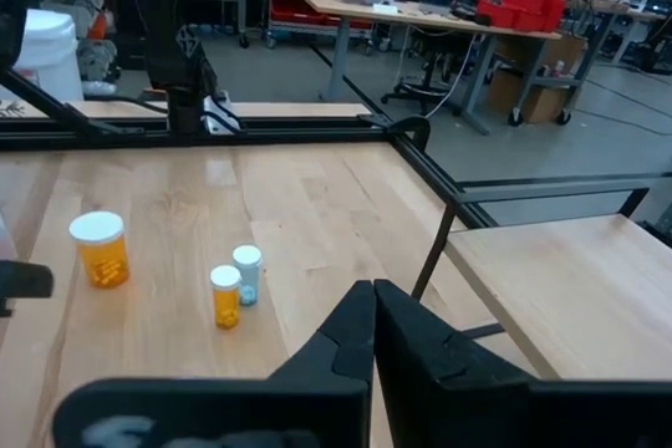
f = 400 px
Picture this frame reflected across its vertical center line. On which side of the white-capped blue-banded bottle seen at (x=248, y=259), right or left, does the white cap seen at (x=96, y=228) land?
right
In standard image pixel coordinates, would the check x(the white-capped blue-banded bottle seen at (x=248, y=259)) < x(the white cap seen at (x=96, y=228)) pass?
no
